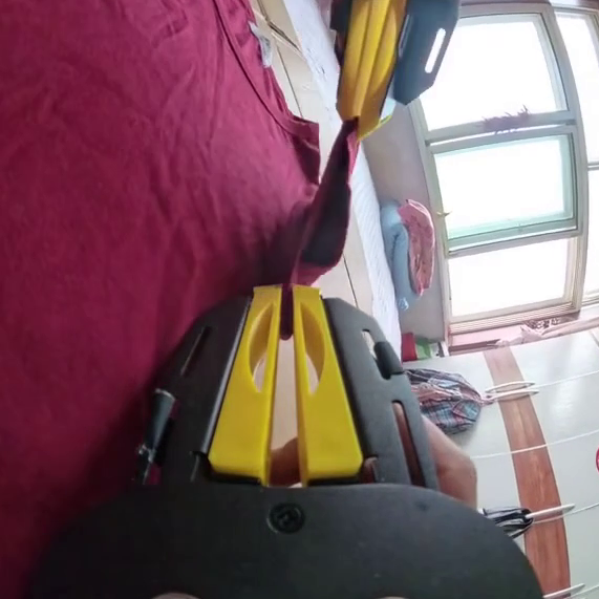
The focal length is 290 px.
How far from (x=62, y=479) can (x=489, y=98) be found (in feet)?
12.66

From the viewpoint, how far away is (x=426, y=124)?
266.2 cm

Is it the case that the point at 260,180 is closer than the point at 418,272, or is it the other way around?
the point at 260,180

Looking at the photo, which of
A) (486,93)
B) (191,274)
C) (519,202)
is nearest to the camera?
(191,274)

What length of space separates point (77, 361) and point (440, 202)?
345.9 centimetres

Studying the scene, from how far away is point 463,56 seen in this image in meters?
2.19

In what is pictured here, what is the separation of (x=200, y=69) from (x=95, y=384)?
295mm

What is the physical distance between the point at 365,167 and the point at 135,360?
8.291ft

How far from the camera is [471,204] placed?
3.04 meters

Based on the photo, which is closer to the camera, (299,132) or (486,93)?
(299,132)

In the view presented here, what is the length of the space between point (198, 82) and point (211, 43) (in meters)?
0.08

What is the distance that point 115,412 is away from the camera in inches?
5.50

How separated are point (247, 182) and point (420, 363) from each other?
3411 mm

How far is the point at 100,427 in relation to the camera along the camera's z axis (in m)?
0.13

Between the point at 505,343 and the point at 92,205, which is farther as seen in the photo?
the point at 505,343

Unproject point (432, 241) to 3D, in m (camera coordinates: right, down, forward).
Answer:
(1.219, -0.515, 2.515)

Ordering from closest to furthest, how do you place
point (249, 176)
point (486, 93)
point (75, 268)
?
1. point (75, 268)
2. point (249, 176)
3. point (486, 93)

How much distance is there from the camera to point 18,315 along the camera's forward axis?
9.5 centimetres

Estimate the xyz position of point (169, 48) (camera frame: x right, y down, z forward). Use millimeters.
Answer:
(-114, -224, 189)

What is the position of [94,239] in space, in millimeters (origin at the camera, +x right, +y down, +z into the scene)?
(-114, -33, 139)

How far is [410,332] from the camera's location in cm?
376.5

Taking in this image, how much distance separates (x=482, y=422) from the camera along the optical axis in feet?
7.71

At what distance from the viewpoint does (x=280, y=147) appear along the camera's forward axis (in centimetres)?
39.8
